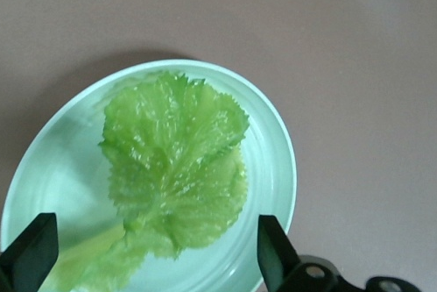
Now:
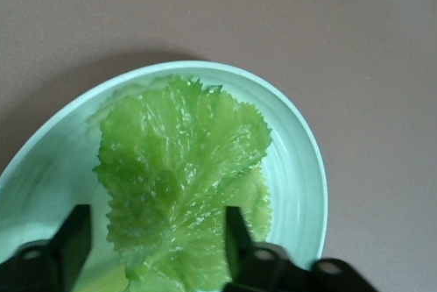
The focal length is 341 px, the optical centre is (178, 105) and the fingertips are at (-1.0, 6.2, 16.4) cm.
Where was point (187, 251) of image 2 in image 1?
[176, 214]
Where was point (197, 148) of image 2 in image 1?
[183, 130]
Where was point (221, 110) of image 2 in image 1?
[204, 99]
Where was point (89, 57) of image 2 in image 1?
[96, 56]
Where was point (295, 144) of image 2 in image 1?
[269, 129]
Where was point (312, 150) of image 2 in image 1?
[282, 134]
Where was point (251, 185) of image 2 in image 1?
[231, 162]
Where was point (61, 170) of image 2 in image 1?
[74, 145]
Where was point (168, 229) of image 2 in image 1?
[158, 193]
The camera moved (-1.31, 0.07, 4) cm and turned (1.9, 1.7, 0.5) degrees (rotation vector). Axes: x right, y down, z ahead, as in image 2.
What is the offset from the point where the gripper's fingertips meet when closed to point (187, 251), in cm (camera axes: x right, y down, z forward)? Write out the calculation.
Same point in image 1: (176, 214)
Lens distortion: small
Without the rotation = (176, 214) rotated by (-1.9, -1.7, -0.5) degrees = (167, 227)
Disparity in y = 227 − 251 = -24 px
Pixels from centre = 227 − 105 = 122 px
Depth = (focal length × move down − pixels from centre × move ahead) / disparity = (341 × 0.07 − 122 × 4) / (-24) = (23.87 − 488) / (-24) = -464.13 / (-24) = 19.3 cm
Right of the camera = (x − centre x) × depth / focal length = (187 − 178) × 19.3 / 341 = 0.5 cm
Down from the camera = (y − centre y) × depth / focal length = (251 − 105) × 19.3 / 341 = 8.3 cm
Offset = (right, down, depth) − fingertips = (0.5, 8.3, 19.3) − (-1.0, 6.2, 16.4) = (1.5, 2.1, 2.9) cm
Would closing now pinch that exact spot? no
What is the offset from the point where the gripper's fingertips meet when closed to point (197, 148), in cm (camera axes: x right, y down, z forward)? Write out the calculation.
Same point in image 1: (183, 130)
Lens distortion: small
Without the rotation = (183, 130) rotated by (-1.9, -1.7, -0.5) degrees = (173, 141)
Disparity in x = 173 − 197 = -24 px
Pixels from centre = 173 − 178 = -5 px
Depth = (focal length × move right − pixels from centre × move ahead) / disparity = (341 × (-1.31) − (-5) × 4) / (-24) = (-446.71 − (-20)) / (-24) = -426.71 / (-24) = 17.8 cm
Right of the camera = (x − centre x) × depth / focal length = (197 − 178) × 17.8 / 341 = 1.0 cm
Down from the camera = (y − centre y) × depth / focal length = (148 − 105) × 17.8 / 341 = 2.2 cm
Offset = (right, down, depth) − fingertips = (1.0, 2.2, 17.8) − (-1.0, 6.2, 16.4) = (2.0, -4.0, 1.4) cm
Would closing now pinch that exact spot? no
